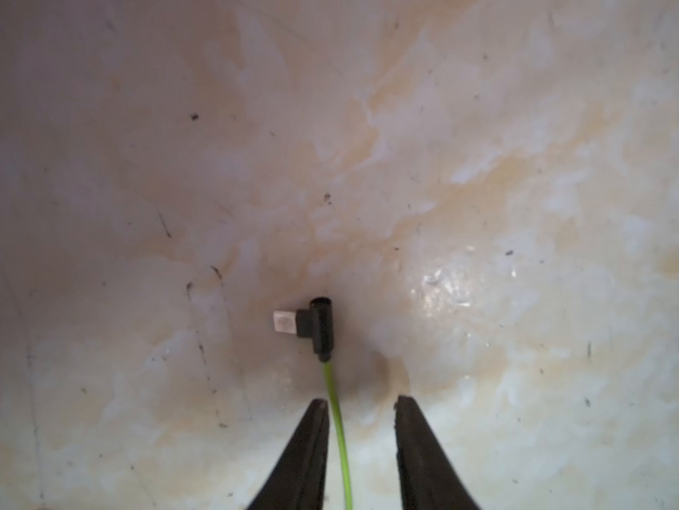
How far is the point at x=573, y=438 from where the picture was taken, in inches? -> 4.3in
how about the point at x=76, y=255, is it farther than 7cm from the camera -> Yes
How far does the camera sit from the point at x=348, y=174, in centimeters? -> 9.2cm
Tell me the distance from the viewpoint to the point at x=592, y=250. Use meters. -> 0.094m
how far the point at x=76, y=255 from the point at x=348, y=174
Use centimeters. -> 9.2cm
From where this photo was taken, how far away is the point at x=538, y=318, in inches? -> 3.9in
